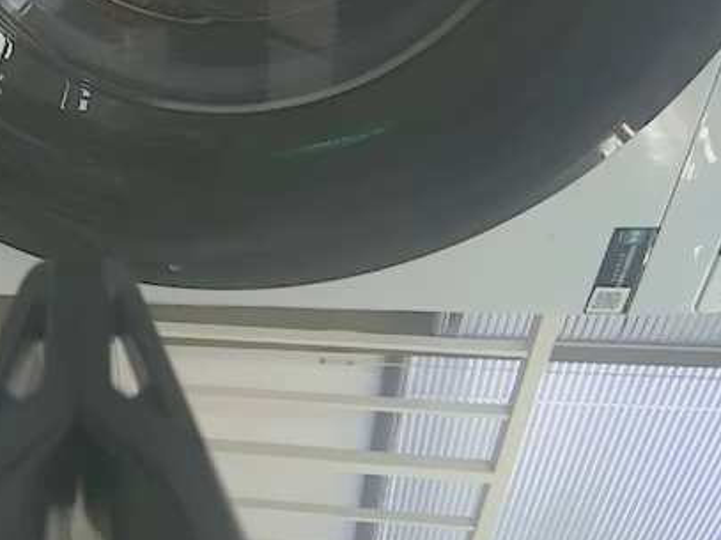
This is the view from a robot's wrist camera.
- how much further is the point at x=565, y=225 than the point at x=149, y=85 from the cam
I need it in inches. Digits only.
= 3.4
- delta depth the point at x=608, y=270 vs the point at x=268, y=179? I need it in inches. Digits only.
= 4.0
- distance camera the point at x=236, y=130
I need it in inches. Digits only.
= 16.6
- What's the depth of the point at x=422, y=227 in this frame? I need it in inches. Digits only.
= 17.4
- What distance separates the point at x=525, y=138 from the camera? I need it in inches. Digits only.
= 16.6
